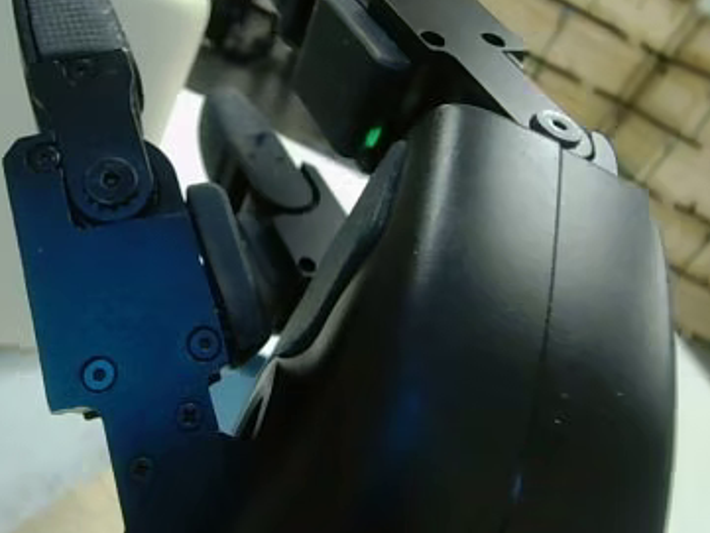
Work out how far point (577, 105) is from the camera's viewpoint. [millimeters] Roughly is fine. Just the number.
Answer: 2981
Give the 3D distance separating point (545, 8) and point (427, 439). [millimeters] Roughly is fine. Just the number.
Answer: 3132
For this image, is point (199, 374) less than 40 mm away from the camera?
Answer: Nope
